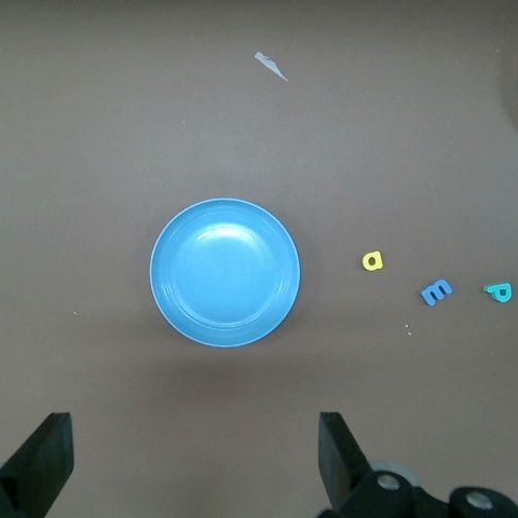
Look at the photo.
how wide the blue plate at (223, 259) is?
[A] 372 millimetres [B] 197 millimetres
B
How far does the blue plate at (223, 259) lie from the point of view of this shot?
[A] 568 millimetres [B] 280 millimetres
A
